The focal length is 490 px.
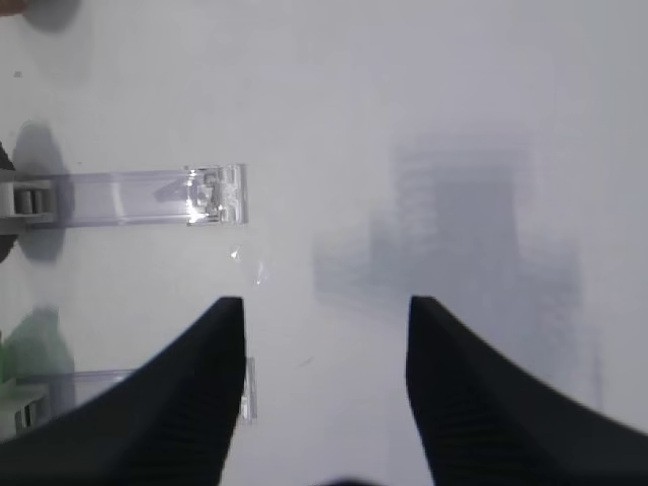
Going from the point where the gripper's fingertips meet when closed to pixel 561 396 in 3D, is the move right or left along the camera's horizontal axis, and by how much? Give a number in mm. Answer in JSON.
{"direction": "right", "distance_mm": 36}

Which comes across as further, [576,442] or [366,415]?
[366,415]

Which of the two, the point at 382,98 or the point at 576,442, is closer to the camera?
the point at 576,442

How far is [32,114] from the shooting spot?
1.045 feet

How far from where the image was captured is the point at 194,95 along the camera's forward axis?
1.041ft

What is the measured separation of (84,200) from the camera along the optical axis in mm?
319

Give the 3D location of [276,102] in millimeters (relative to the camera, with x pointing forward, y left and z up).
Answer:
(317, 32, 80)

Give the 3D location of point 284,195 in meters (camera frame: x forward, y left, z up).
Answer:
(0.318, 0.028, 0.020)

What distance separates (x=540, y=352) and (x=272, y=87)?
9.49 inches

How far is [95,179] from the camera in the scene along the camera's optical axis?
12.55 inches

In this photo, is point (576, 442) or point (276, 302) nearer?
point (576, 442)

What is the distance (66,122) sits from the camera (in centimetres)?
31.8

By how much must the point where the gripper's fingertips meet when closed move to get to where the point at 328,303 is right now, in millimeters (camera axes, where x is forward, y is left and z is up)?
(197, -2, -24)

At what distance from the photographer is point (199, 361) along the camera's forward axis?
8.6cm

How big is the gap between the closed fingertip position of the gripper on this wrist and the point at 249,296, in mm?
204

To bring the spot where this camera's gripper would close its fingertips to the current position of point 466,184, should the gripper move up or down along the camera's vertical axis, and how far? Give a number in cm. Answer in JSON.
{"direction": "up", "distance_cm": 5.2}

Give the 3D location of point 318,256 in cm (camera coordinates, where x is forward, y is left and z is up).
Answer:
(31.9, 0.5, -1.9)

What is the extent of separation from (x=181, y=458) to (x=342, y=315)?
9.82 inches

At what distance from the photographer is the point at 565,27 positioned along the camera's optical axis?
0.31 metres

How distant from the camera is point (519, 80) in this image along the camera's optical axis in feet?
1.03

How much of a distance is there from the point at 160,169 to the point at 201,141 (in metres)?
0.03

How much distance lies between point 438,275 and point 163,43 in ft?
0.76

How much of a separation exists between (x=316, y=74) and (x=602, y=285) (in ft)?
0.74

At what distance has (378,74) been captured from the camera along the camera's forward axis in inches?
12.43

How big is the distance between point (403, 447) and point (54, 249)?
0.26m
